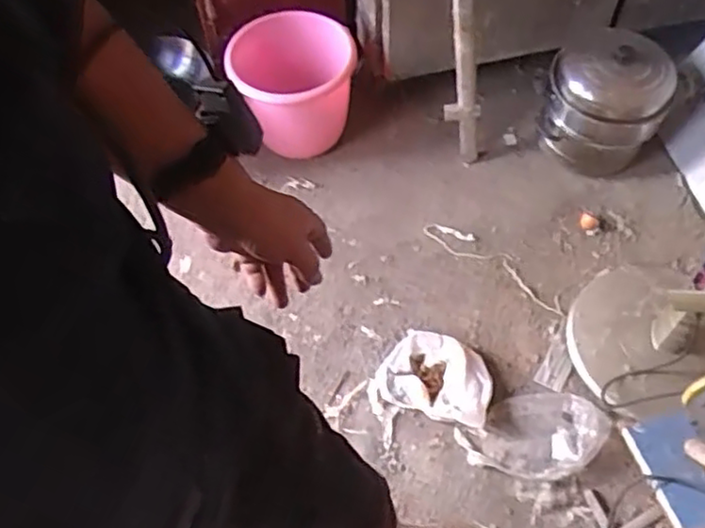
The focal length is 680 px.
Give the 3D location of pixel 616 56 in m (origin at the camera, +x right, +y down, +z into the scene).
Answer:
(0.568, -0.447, 1.470)

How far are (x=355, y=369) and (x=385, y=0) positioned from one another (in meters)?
0.79

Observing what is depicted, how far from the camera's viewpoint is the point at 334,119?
5.293 ft

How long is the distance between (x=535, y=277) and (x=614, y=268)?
174 mm

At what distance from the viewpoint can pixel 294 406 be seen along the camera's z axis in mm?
655

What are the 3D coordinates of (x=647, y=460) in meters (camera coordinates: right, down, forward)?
(0.445, 0.297, 1.034)

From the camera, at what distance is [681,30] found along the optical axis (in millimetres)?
1618

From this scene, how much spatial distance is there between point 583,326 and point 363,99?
804 millimetres

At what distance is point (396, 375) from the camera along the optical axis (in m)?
1.38

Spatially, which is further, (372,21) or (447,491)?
(372,21)

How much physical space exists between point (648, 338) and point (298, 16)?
1048 mm

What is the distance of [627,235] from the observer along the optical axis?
60.94 inches

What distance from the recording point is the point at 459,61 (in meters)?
1.51

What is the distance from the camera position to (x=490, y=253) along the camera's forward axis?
5.026ft

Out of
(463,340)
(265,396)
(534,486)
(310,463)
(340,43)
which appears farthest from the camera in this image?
(340,43)

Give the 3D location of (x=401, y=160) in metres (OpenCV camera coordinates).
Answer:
(0.119, -0.252, 1.672)

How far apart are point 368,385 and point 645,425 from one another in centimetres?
52.6

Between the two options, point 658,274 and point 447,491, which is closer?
point 447,491

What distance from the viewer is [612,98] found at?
4.691ft

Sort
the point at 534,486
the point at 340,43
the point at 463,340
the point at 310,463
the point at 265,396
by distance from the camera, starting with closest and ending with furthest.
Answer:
the point at 265,396 < the point at 310,463 < the point at 534,486 < the point at 463,340 < the point at 340,43

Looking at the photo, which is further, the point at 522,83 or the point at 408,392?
the point at 522,83

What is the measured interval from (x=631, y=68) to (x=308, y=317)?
868 millimetres

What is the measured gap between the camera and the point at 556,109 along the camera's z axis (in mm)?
1518
